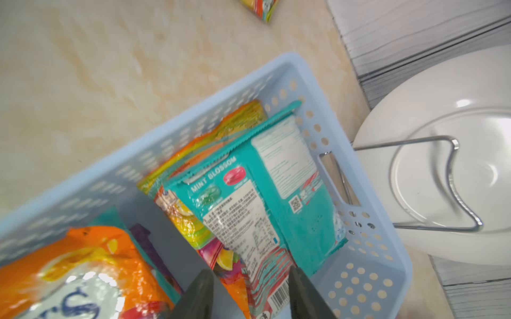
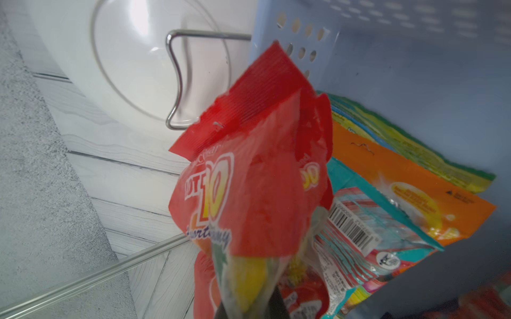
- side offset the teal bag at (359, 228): 7.5 cm right
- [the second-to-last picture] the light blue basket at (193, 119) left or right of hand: left
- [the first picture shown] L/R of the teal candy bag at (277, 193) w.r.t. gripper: right
